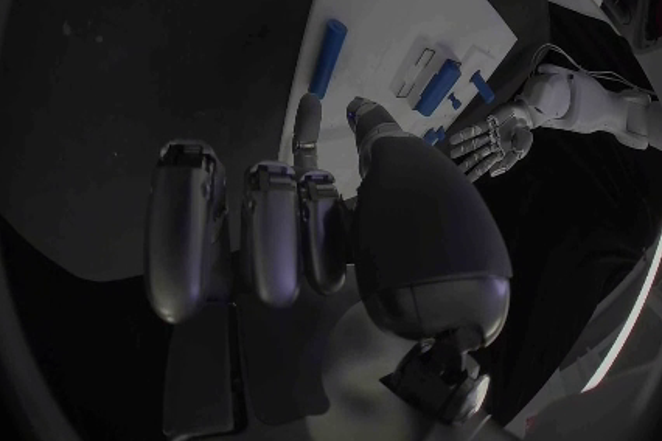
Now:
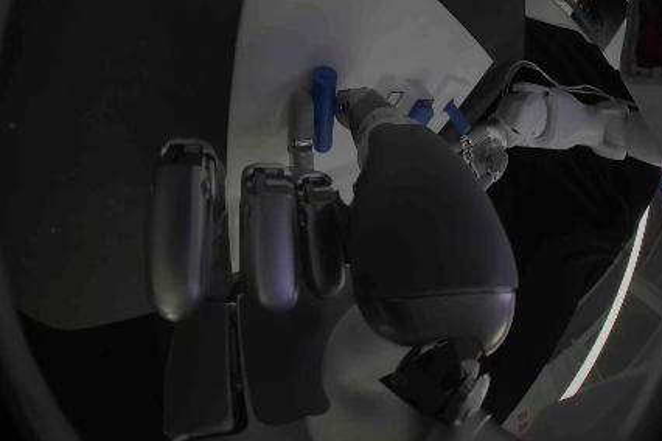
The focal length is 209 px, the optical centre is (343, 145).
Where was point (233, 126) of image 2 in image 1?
[299, 65]
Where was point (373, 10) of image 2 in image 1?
out of view
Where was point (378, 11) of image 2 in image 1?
out of view
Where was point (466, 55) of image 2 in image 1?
[492, 30]
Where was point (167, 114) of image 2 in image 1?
[246, 49]
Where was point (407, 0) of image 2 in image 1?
out of view
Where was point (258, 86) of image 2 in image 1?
[324, 31]
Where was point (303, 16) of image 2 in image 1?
out of view
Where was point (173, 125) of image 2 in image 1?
[249, 60]
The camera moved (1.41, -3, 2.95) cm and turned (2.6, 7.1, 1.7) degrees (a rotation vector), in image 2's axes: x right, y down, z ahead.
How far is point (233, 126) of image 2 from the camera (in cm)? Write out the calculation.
In image 1: (299, 65)
Lens distortion: too large to triangulate
Depth by eye ≈ 11.5 cm
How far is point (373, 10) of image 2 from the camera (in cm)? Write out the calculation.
In image 1: out of view, so can't triangulate
Depth by eye ≈ 10.6 cm
